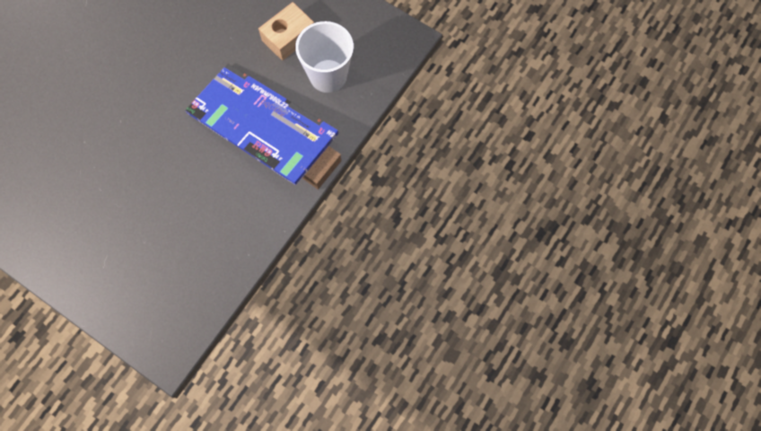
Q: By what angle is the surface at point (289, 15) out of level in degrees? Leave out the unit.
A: 1
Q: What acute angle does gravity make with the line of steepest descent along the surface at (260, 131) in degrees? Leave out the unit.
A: 81
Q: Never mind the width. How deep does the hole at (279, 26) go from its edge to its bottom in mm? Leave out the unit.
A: 28
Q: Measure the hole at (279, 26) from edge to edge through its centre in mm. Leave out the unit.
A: 26
